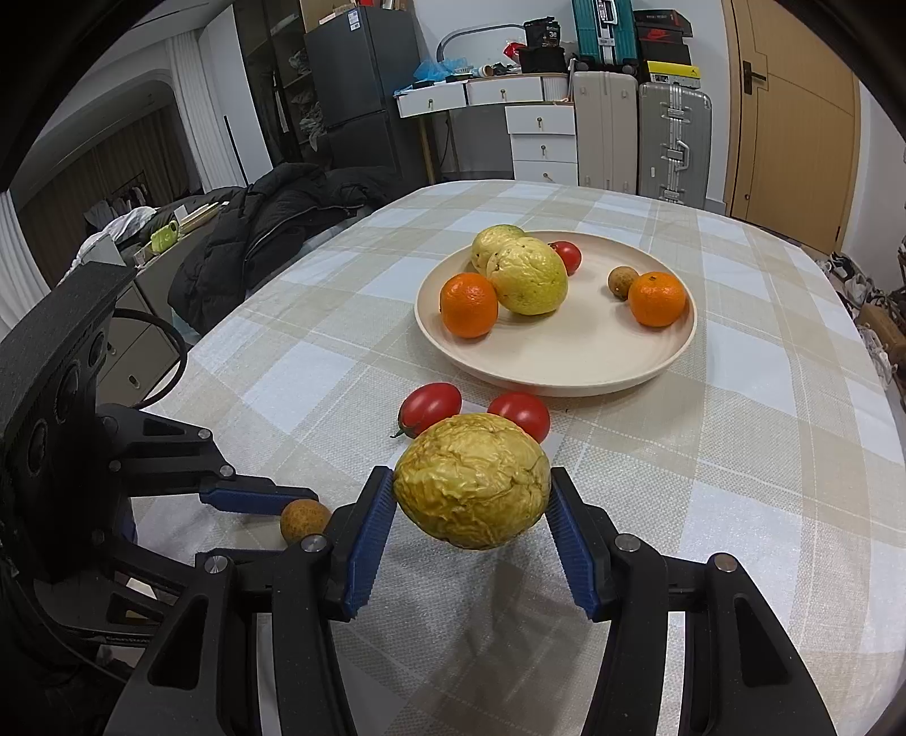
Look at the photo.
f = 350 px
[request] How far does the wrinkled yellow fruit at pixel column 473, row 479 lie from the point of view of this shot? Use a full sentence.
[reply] The wrinkled yellow fruit at pixel column 473, row 479 has a depth from the camera of 0.093 m.
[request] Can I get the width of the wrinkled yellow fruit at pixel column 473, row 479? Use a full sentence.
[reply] A grasp on the wrinkled yellow fruit at pixel column 473, row 479 requires a jaw opening of about 0.043 m.
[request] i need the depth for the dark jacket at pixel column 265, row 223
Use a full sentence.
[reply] Along the camera's viewing axis, the dark jacket at pixel column 265, row 223 is 0.618 m out.
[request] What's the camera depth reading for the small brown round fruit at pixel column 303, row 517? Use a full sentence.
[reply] The range from the camera to the small brown round fruit at pixel column 303, row 517 is 0.137 m.
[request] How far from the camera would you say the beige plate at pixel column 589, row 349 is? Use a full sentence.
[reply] The picture puts the beige plate at pixel column 589, row 349 at a depth of 0.221 m.
